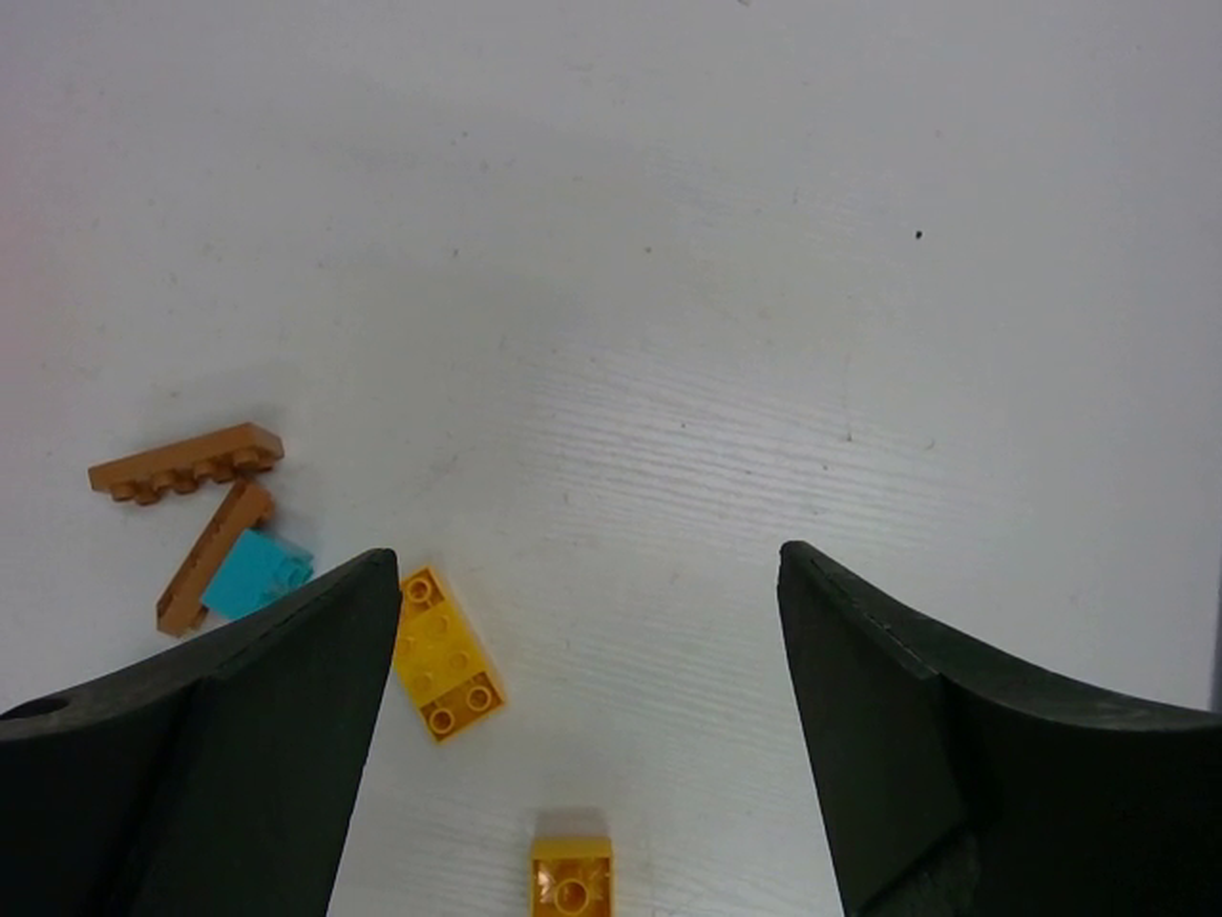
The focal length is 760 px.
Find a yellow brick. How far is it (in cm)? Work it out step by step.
Position in the image: (569, 868)
Edges: (531, 876), (611, 876)
Span in the image = 611 - 531 = 80 px
Physical span: about 3.1 cm
Depth = focal length * physical span / span in the image = 760 * 3.1 / 80 = 29.4 cm
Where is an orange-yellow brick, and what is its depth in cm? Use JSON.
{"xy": [451, 682], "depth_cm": 29.1}
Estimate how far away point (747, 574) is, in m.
0.32
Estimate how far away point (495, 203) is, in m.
0.34
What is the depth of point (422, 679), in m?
0.29
